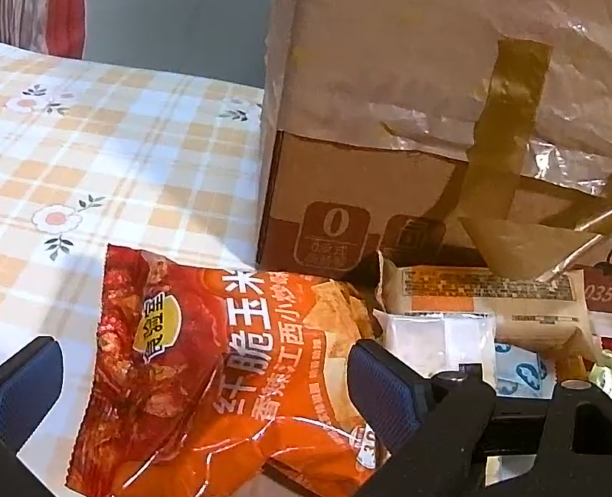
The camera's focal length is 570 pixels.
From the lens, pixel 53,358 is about 5 in away.
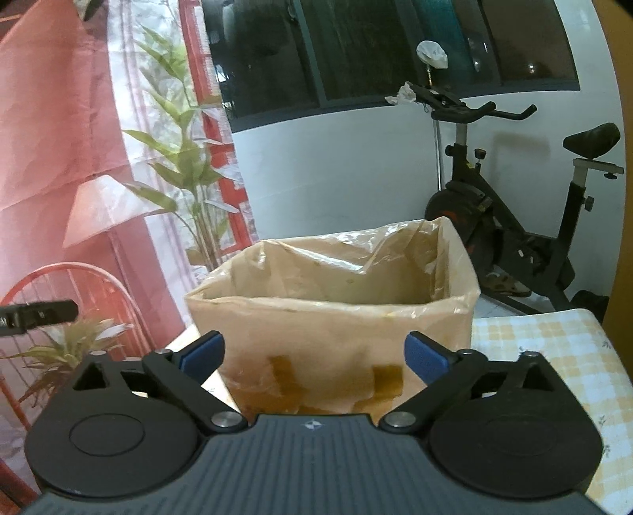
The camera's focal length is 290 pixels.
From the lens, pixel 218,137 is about 32 in away.
